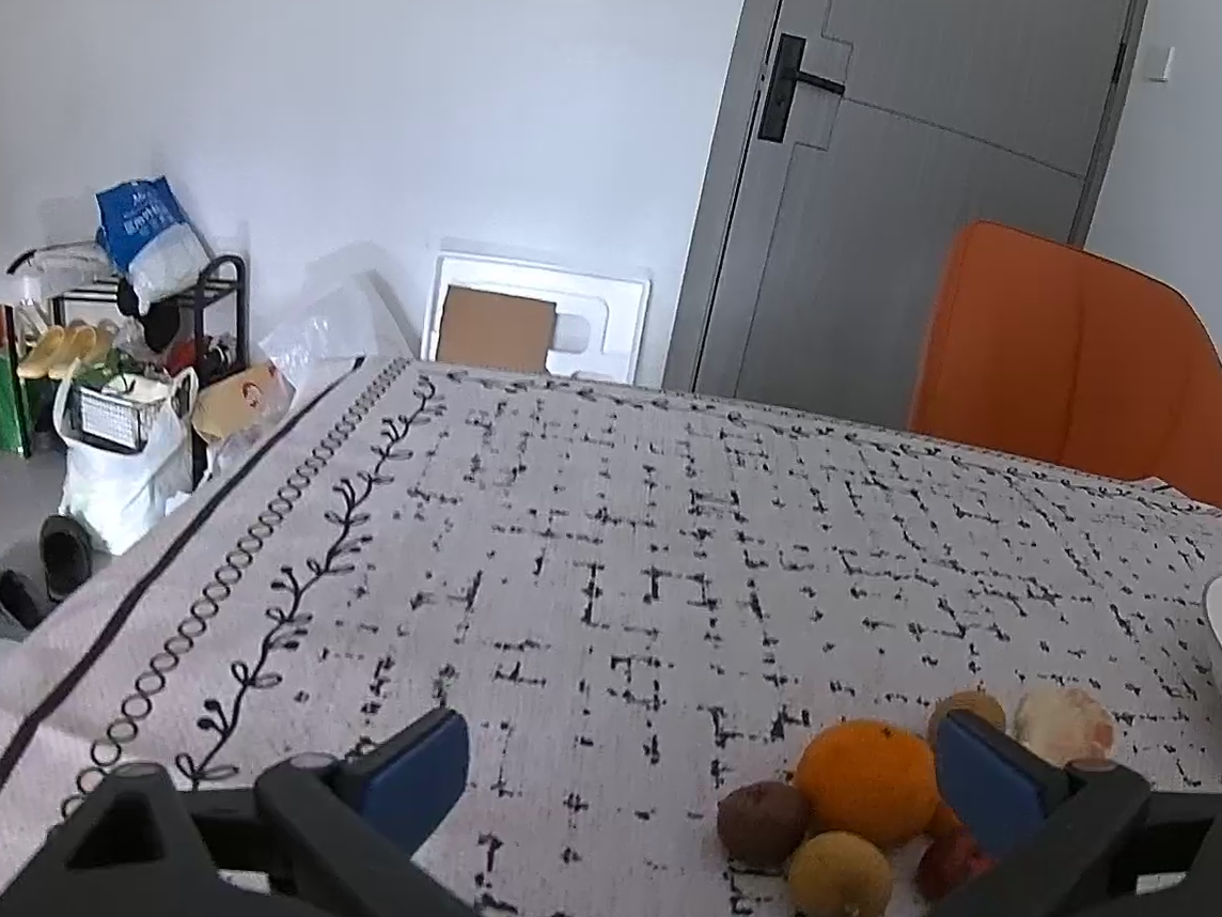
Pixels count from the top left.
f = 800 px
**Question:** Should I advise someone starting from the peeled pinkish segment to search to the left in the image for the dark brown fruit at <764, 822>? Format: JSON
**Answer:** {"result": "yes"}

**Question:** If x increases rightward in the image, is the image x of the peeled pinkish segment minus the image x of the dark brown fruit at <764, 822> positive or negative? Format: JSON
**Answer:** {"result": "positive"}

**Question:** If the robot turned its wrist camera as little as possible so that the yellow-brown round fruit at <841, 880> just slipped out of view, would it turn right or left? Format: JSON
**Answer:** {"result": "left"}

